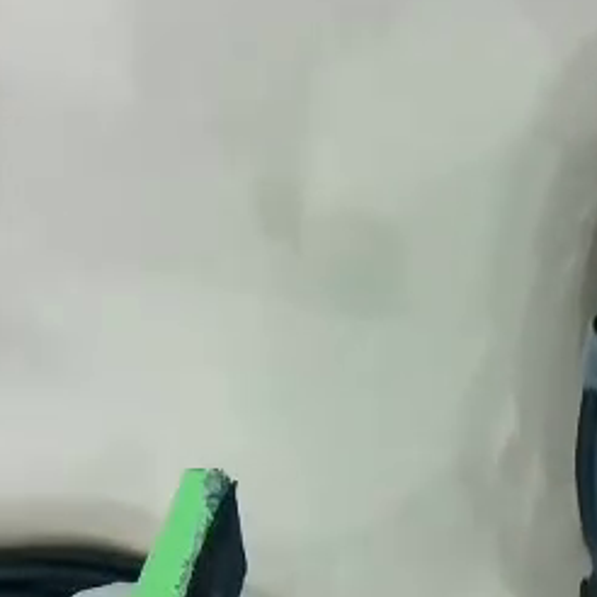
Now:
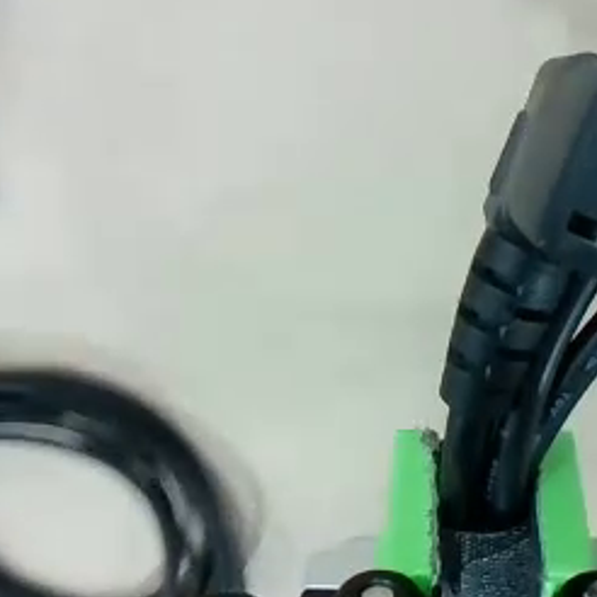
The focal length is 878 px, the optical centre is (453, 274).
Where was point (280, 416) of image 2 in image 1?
[351, 572]
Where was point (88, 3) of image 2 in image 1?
[82, 82]
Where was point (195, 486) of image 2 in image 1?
out of view
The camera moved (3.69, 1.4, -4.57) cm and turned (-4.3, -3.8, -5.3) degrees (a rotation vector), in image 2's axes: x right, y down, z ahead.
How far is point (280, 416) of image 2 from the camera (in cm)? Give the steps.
Match in image 1: (351, 572)
Lens distortion: too large to triangulate
Estimated depth ≈ 27.1 cm
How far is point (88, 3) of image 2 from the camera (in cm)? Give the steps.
Match in image 1: (82, 82)
Lens distortion: too large to triangulate
Estimated depth ≈ 21.2 cm
